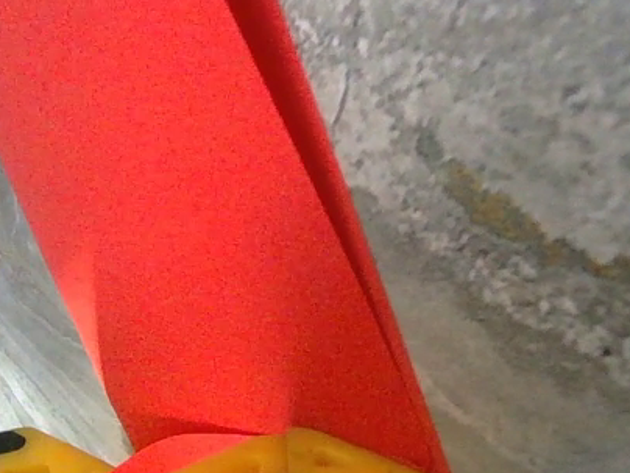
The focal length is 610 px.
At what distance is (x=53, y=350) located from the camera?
6.92 inches

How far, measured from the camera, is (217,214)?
9.0 cm

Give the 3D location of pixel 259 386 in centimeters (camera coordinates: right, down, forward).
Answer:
(-0.9, 2.4, 9.6)

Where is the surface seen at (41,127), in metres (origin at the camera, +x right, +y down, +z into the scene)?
(-0.058, -0.023, 0.126)

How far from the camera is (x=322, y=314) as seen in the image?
80mm

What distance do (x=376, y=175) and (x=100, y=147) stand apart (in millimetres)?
64

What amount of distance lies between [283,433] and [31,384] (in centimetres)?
14.9

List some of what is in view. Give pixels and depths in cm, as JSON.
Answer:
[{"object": "paper", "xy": [139, 167], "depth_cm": 10.2}]

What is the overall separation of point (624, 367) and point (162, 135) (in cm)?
6.9

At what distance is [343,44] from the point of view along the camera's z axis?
0.211 ft

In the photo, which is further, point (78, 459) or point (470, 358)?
point (78, 459)

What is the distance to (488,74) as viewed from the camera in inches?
2.12

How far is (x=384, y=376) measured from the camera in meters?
0.076

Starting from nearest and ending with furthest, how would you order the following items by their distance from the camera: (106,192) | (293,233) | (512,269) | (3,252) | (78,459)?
(512,269) < (293,233) < (106,192) < (78,459) < (3,252)

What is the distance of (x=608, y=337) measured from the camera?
0.176ft

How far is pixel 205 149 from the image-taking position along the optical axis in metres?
0.087

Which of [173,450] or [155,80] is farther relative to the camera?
[173,450]
